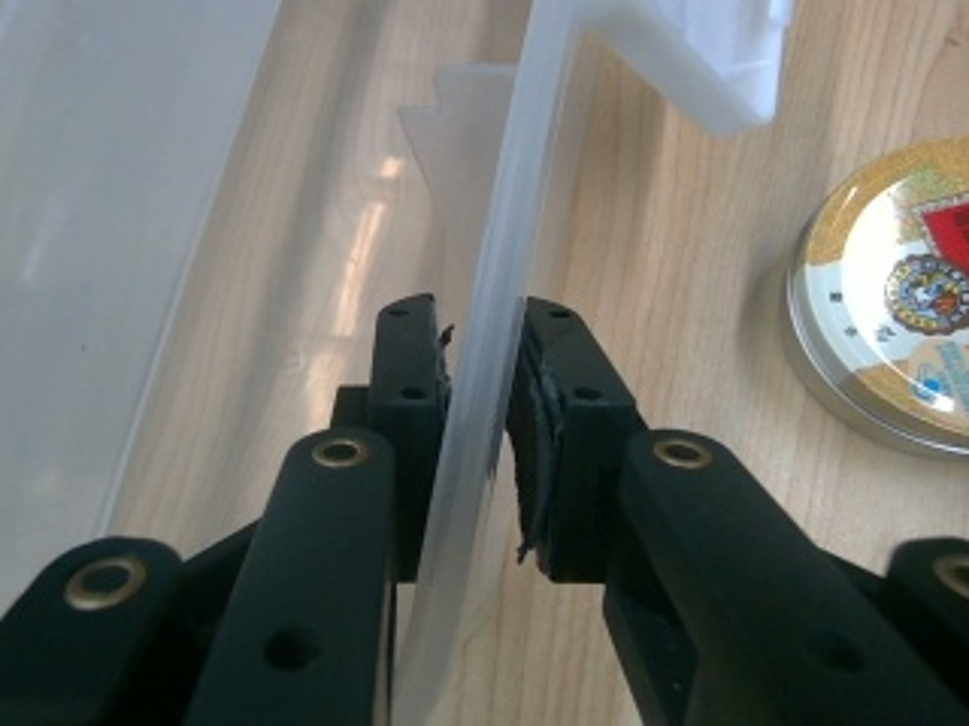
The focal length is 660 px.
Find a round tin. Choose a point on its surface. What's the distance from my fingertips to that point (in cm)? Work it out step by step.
Where the fingertips would meet: pixel (485, 375), depth ~ 11.2 cm
Round tin: pixel (928, 291), depth ~ 13.8 cm
Forward = object depth - fingertip depth = 13.8 - 11.2 = 2.6 cm
Right of the fingertips ~ 9.6 cm
Down from the fingertips ~ -1.7 cm
Distance = sqrt(forward**2 + right**2 + down**2) = sqrt(2.6**2 + 9.6**2 + (-1.7)**2) = 10.1 cm
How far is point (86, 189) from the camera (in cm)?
22.6
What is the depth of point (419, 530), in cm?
8.7
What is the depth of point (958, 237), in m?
0.140
